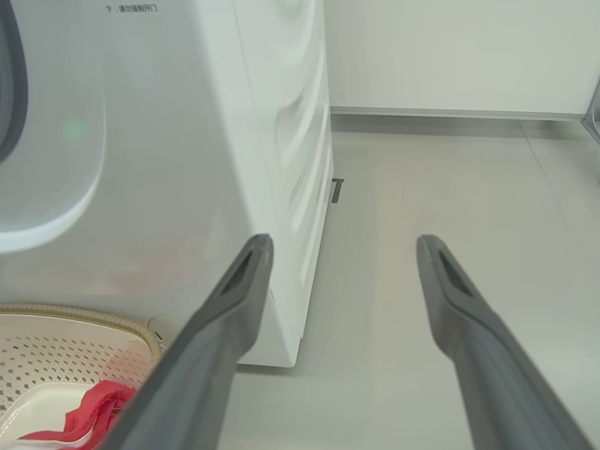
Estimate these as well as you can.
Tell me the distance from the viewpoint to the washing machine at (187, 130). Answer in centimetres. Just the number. 25.1
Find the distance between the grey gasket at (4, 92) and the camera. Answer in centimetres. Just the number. 27.1
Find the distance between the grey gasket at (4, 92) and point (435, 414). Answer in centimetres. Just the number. 50.8
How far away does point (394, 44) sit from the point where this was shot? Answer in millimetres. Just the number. 765
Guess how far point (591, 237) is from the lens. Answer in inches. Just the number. 23.1
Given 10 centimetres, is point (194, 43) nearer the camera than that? No.
